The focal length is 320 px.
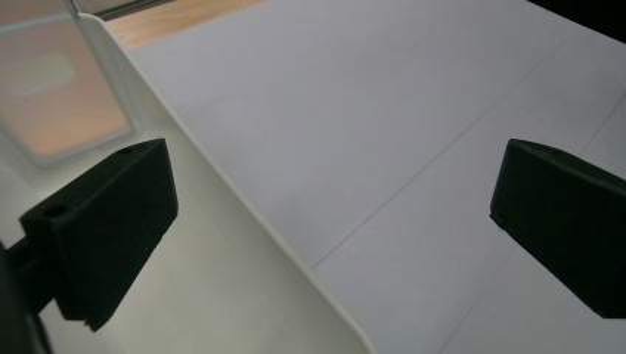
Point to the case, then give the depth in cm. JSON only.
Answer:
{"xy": [56, 89], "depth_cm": 22.1}

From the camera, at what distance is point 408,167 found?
11.09 inches

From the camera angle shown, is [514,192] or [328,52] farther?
[328,52]

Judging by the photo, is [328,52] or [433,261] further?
[328,52]

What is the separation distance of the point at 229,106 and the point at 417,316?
0.235 metres

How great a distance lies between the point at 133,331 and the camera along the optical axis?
7.40 inches

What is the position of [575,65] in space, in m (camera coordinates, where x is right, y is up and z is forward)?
(0.329, 0.141, 0.399)

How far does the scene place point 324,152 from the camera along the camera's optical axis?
0.925ft

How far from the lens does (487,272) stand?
0.234 metres

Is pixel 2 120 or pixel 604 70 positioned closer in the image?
pixel 2 120

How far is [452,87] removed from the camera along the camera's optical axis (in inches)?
13.84

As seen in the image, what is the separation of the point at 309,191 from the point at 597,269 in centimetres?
20.4

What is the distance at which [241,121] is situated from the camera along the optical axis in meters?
0.293

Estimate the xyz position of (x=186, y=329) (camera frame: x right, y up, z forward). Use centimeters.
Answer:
(-7.6, -9.2, 19.2)

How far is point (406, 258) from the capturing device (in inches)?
9.20

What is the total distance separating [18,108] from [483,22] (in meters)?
0.514

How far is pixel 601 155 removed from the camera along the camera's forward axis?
0.314m

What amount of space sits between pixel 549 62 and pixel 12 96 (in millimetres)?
537
